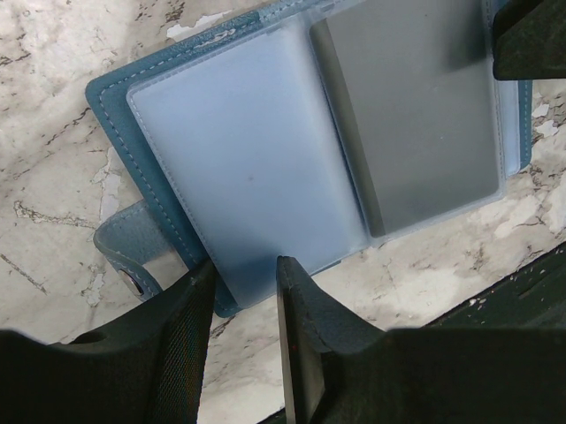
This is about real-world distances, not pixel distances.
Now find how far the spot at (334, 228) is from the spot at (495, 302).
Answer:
5.0 in
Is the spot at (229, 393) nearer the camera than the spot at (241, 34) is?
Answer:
no
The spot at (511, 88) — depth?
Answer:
6.2 in
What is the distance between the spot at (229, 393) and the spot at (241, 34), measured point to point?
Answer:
6.2 in
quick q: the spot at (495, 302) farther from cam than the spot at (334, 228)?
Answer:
yes
